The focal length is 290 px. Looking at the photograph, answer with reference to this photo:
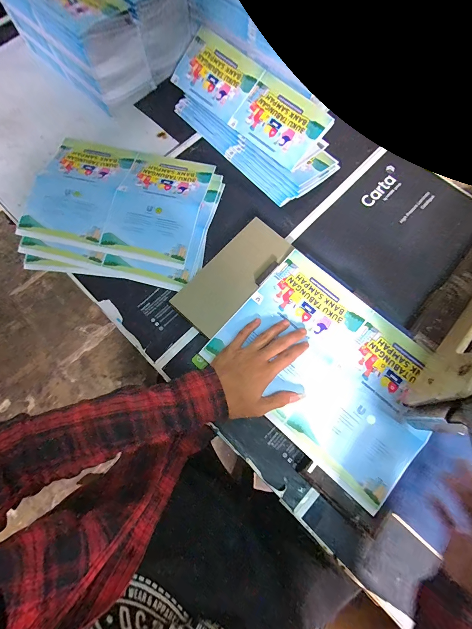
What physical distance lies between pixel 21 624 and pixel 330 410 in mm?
346

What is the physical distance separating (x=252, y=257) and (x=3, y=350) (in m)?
1.368

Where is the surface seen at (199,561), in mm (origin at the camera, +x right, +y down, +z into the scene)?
(-52, 351, 405)

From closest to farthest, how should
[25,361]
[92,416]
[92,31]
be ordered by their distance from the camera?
[92,416] < [92,31] < [25,361]

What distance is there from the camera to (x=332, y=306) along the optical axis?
0.432 metres

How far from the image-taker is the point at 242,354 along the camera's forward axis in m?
0.388

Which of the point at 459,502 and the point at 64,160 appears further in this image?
the point at 64,160

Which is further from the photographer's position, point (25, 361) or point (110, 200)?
point (25, 361)

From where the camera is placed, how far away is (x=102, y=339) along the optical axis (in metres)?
1.265

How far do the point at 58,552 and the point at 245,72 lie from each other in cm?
71.3

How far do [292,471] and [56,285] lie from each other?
1.392 metres

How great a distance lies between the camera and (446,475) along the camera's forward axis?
0.344 metres

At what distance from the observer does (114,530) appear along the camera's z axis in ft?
0.913

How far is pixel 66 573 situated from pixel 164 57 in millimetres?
825

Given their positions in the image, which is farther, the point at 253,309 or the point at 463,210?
the point at 463,210

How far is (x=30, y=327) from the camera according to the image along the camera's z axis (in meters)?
1.312

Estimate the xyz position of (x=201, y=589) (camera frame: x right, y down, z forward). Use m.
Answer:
(-0.047, 0.367, 0.380)

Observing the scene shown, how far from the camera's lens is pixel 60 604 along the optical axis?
0.206 metres

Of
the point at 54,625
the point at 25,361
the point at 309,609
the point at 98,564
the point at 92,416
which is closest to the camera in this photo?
the point at 54,625

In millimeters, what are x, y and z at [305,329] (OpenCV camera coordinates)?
(103, 22, 423)

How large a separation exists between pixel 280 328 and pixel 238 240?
16.3 cm

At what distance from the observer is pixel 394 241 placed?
50.3 cm

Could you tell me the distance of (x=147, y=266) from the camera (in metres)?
0.483
